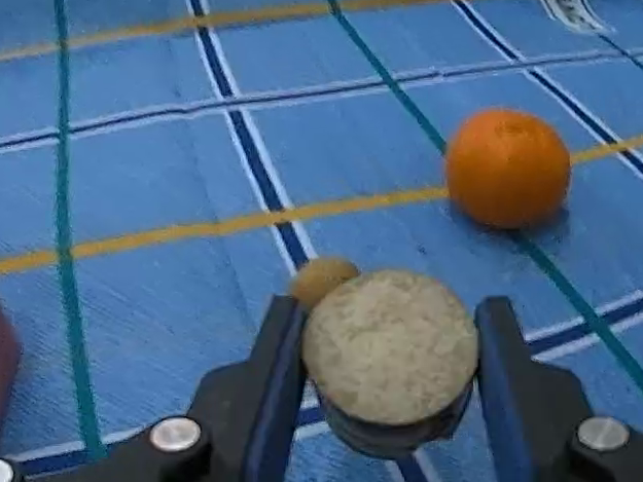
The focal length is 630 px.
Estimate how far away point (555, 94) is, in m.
0.308
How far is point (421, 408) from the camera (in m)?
0.104
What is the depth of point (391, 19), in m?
0.356
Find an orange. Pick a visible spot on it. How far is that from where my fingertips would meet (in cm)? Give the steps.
Where the fingertips would meet: at (387, 320), depth ≈ 13.1 cm
Orange: at (507, 161), depth ≈ 21.5 cm
Forward = object depth − fingertip depth = 21.5 − 13.1 = 8.4 cm
Right of the fingertips ≈ 4.1 cm
Down from the fingertips ≈ -3.3 cm
Total distance = √(forward² + right² + down²) = √(8.4² + 4.1² + (-3.3)²) = 9.9 cm
